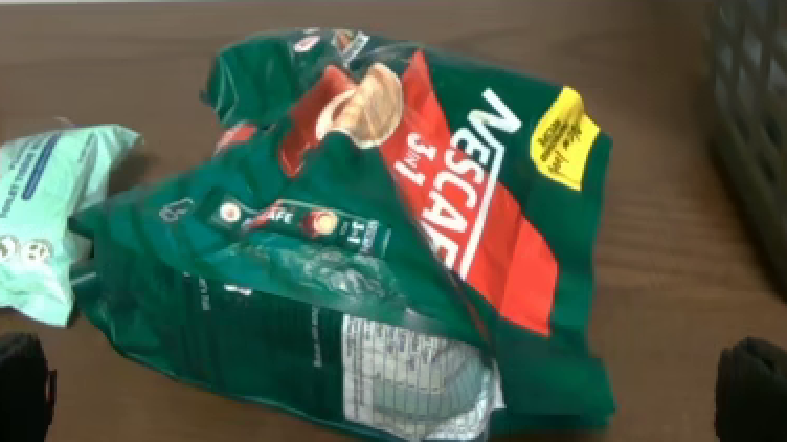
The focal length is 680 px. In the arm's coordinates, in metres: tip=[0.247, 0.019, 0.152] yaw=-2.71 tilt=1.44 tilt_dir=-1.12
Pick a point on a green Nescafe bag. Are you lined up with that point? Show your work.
Green Nescafe bag: pixel (344, 277)
Where the gripper would land, going straight down: below the image
Gap right in the image ≈ -0.020 m
Gap up in the image ≈ 0.106 m
Image right, in the arm's axes = (cos(yaw), sin(yaw)) = (cos(-2.71), sin(-2.71)) = (-0.908, -0.418)
Image up, in the arm's axes = (-sin(yaw), cos(yaw)) = (0.418, -0.908)
Move = gap right × image right + gap up × image up = -0.020 × (-0.908, -0.418) + 0.106 × (0.418, -0.908) = (0.062, -0.088) m
Goal = tip + move = (0.247, 0.019) + (0.062, -0.088) = (0.309, -0.069) m
Distance to move = √(0.062² + (-0.088)²) = 0.108 m
Lined up (within 0.02 m)? 0.108 ≥ 0.02, so no
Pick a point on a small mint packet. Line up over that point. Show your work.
Small mint packet: pixel (13, 256)
Where the gripper would land, going straight down: below the image
Gap right in the image ≈ -0.189 m
Gap up in the image ≈ 0.177 m
Image right, in the arm's axes = (cos(yaw), sin(yaw)) = (cos(-2.71), sin(-2.71)) = (-0.908, -0.418)
Image up, in the arm's axes = (-sin(yaw), cos(yaw)) = (0.418, -0.908)
Move = gap right × image right + gap up × image up = -0.189 × (-0.908, -0.418) + 0.177 × (0.418, -0.908) = (0.246, -0.082) m
Goal = tip + move = (0.247, 0.019) + (0.246, -0.082) = (0.493, -0.063) m
Distance to move = √(0.246² + (-0.082)²) = 0.259 m
Lined up before moving (within 0.02 m)? 0.259 ≥ 0.02, so no
